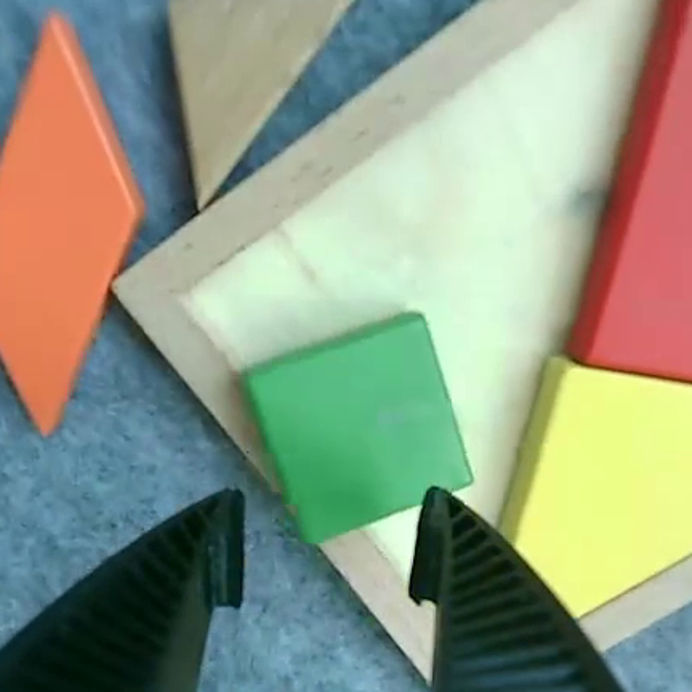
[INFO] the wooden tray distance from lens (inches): 4.9
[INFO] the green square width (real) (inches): 1.3
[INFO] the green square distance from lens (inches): 5.1
